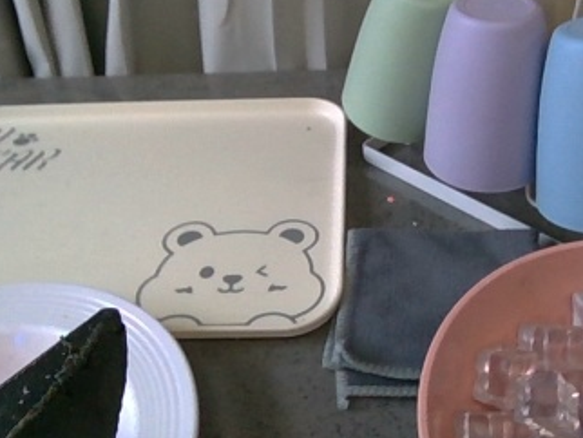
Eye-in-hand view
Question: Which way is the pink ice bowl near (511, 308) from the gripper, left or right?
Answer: My answer: right.

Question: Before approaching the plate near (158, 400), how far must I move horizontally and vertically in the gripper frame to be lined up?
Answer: The gripper should go 10.6 centimetres to the left and 19.3 centimetres down.

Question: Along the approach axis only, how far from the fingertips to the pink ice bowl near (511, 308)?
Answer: 17.1 centimetres from the fingertips.

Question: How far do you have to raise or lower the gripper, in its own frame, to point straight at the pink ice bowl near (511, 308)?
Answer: You'd move 14.3 centimetres down.

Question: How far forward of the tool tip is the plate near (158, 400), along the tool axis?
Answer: 16.2 centimetres from the fingertips.

